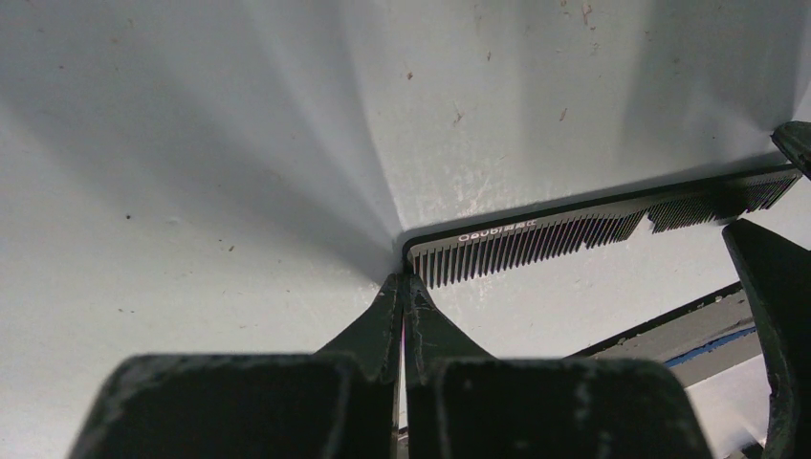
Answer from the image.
1. Side of the black comb with respect to the end effector: left or right? Format: JSON
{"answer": "right"}
2. how far ahead of the gripper tips is the black comb along its axis
(Unit: m) Format: JSON
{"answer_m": 0.009}
